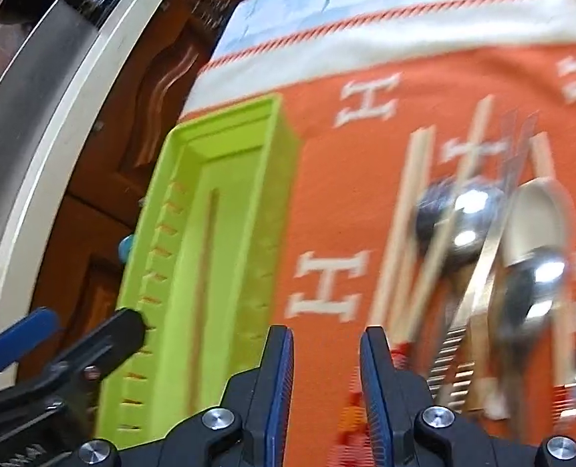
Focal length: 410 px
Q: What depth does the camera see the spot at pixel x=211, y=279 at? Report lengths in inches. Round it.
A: 12 inches.
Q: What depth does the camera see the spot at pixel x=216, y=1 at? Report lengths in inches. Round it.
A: 26 inches.
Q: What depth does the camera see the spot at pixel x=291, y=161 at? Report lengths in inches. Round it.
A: 12 inches.
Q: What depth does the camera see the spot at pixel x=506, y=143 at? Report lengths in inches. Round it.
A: 9 inches.
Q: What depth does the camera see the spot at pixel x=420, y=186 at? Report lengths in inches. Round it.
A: 10 inches.
